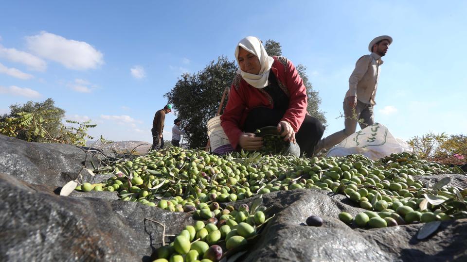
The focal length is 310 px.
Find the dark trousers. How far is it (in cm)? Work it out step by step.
Location: (275, 116)
Endpoints: (248, 114), (320, 138)
Size in pixels = sqrt((320 - 248)^2 + (138 - 114)^2) = 76 px
Physical size ≈ 54.9 cm
Depth = focal length * physical size / size in pixels = 310 * 54.9 / 76 = 223.9 cm
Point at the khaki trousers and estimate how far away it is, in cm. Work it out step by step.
Location: (349, 123)
Endpoints: (315, 152), (371, 105)
Size in pixels = sqrt((371 - 315)^2 + (152 - 105)^2) = 73 px
Physical size ≈ 70.3 cm
Depth = focal length * physical size / size in pixels = 310 * 70.3 / 73 = 298.5 cm
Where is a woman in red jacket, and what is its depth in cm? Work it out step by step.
Location: (268, 100)
Endpoints: (237, 45), (301, 154)
Size in pixels = sqrt((301 - 237)^2 + (154 - 45)^2) = 126 px
Physical size ≈ 89.4 cm
Depth = focal length * physical size / size in pixels = 310 * 89.4 / 126 = 220.0 cm
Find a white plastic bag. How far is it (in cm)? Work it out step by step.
Location: (370, 143)
Endpoints: (329, 150), (406, 142)
Size in pixels = sqrt((406 - 329)^2 + (150 - 142)^2) = 77 px
Physical size ≈ 60.8 cm
Depth = focal length * physical size / size in pixels = 310 * 60.8 / 77 = 244.8 cm
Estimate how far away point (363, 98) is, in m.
3.00
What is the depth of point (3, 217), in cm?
66.4
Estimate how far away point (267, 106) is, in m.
2.23
